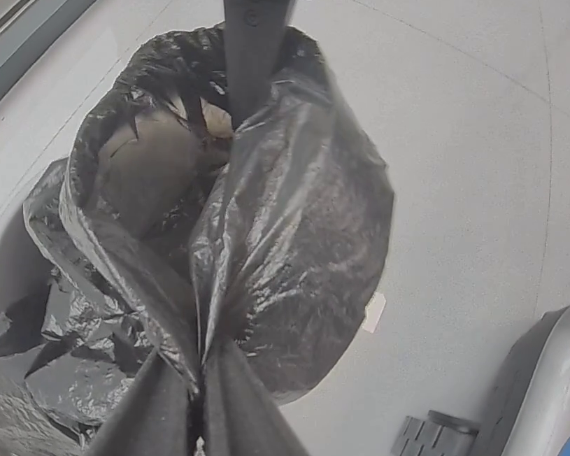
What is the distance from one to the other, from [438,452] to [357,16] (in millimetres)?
711

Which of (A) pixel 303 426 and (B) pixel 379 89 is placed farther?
(B) pixel 379 89

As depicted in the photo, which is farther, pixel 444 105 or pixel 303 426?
pixel 444 105

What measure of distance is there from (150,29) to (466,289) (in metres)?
0.681

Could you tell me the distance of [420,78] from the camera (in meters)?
0.643

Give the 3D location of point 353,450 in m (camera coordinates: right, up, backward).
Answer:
(0.099, -0.286, -0.455)

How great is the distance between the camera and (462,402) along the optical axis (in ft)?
1.646

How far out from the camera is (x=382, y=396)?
18.98 inches

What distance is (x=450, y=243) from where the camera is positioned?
1.844 feet

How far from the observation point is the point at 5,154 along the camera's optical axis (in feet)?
1.455

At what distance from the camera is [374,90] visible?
61.2cm

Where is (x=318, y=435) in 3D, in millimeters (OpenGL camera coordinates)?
(52, -262, -452)

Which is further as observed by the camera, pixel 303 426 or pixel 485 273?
pixel 485 273

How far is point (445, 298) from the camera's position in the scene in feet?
1.759

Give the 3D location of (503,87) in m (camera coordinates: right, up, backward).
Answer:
(0.465, 0.261, -0.689)

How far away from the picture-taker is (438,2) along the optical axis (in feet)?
2.386

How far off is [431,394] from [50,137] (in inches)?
26.44

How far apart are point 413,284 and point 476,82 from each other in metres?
0.430

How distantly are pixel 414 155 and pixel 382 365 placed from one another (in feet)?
1.049

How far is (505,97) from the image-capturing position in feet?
2.236

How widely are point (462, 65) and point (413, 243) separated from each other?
401 millimetres
